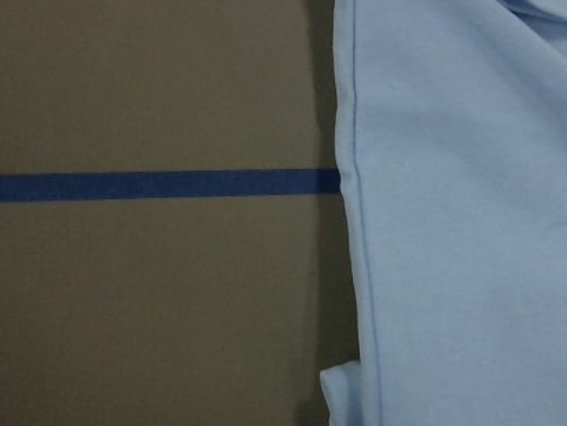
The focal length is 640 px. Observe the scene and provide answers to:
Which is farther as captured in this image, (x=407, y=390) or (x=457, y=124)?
(x=457, y=124)

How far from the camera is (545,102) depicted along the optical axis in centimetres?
24.1

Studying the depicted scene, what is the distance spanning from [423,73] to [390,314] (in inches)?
3.82

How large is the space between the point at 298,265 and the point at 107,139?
8.0 cm

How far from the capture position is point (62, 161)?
0.733ft

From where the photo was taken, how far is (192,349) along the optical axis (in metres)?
0.20

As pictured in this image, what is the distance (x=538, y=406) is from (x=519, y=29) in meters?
0.15

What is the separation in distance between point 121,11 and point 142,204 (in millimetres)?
81

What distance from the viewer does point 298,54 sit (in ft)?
0.81

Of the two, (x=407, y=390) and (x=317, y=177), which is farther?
(x=317, y=177)

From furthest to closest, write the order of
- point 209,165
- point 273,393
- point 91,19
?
point 91,19
point 209,165
point 273,393

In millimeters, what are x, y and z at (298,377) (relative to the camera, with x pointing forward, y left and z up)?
(200, -5, -51)

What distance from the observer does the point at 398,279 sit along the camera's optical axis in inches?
8.37

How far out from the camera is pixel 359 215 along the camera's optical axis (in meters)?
0.22

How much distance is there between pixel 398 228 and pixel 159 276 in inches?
3.21

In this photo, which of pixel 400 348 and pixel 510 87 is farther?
pixel 510 87

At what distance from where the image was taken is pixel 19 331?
0.20m

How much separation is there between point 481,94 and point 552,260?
0.07 m

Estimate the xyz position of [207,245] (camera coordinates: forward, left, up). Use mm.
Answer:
(214, 25, -11)

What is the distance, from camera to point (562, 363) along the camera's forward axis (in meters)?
0.20

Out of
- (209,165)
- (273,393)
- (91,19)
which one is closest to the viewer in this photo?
(273,393)

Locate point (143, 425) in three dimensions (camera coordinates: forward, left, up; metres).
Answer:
(0.192, 0.041, -0.062)

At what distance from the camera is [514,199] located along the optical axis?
0.23m
